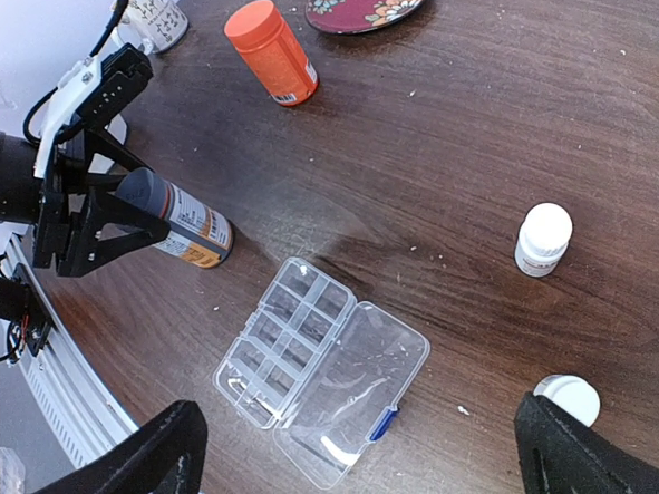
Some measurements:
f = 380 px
**If a sensor reports each object's distance from the lens in meters, which reading would be higher, the cap at 545,231 or the bottle at 258,31?**
the bottle

**Considering only the bottle at 258,31 and the cap at 545,231, is the cap at 545,231 in the foreground or the background?**
the foreground

**Starting above the cap at 545,231, does the gripper need to move left in the image to reach the lid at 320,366?**
yes

**To increase the gap between the bottle at 258,31 and the cap at 545,231 by moving only the bottle at 258,31, do I sweep it left or right in the image?**
left

**In standard image coordinates, where y grows downward, which of the cap at 545,231 or the bottle at 258,31 has the larger y value?**
the cap

